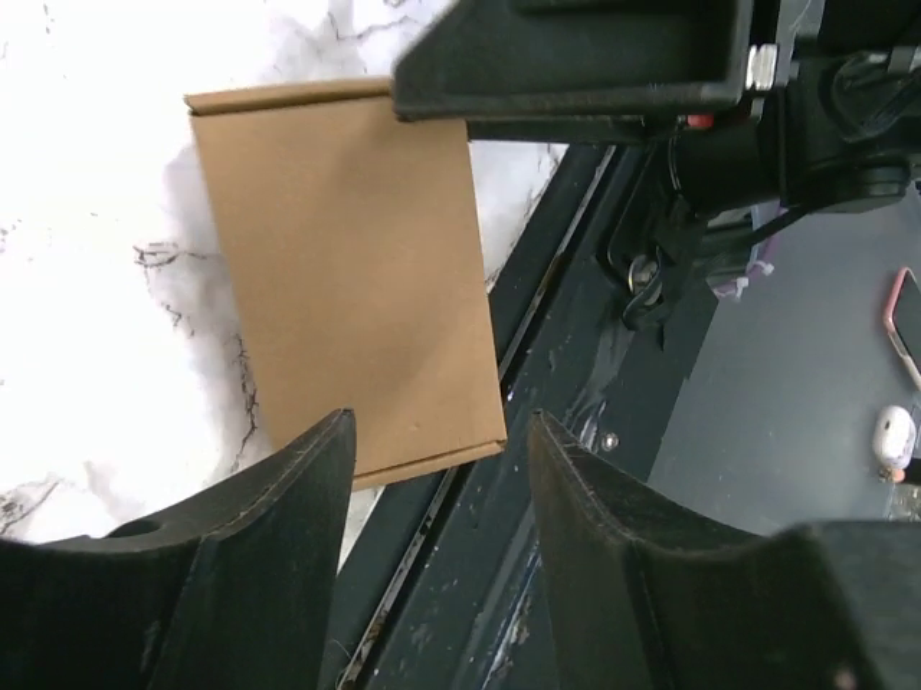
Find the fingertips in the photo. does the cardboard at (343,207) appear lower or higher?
The cardboard at (343,207) is higher in the photo.
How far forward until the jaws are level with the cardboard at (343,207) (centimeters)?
6.5 centimeters or so.
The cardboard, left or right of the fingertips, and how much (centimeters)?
Estimate: 3.1 centimeters left.
